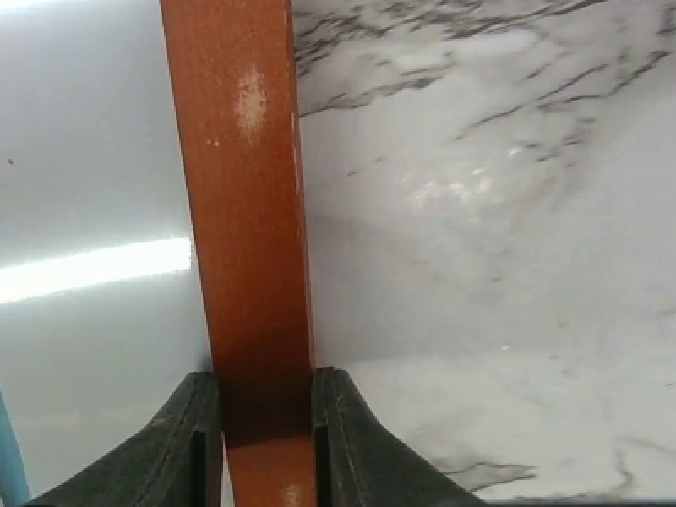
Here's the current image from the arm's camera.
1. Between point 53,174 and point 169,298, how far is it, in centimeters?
~3.7 cm
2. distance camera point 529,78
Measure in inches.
~5.3 in
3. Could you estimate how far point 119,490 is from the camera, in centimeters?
~7.8 cm
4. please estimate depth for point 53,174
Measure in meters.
~0.139 m
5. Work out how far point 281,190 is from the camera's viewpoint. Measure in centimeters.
~12.5 cm
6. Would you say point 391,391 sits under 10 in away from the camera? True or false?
true
